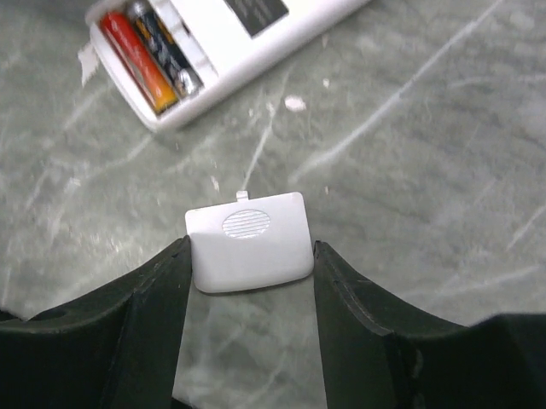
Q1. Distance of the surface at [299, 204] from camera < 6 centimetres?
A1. No

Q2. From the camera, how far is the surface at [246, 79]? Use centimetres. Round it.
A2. Approximately 14 centimetres

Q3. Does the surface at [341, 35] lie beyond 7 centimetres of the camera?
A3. Yes

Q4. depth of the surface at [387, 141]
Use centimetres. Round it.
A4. Approximately 15 centimetres

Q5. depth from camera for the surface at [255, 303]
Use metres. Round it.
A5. Approximately 0.15 metres

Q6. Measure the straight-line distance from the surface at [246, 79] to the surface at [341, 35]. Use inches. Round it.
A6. Approximately 2 inches

